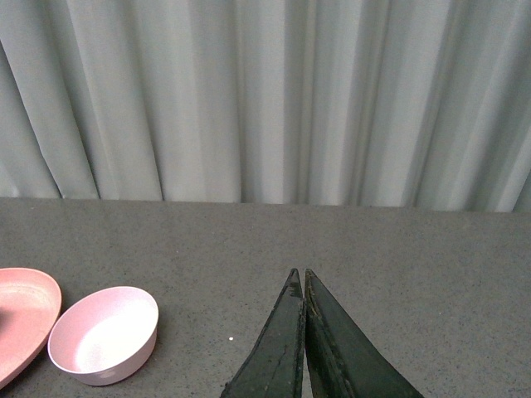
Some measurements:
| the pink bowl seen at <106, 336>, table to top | 44 millimeters |
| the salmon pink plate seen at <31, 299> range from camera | 474 millimeters |
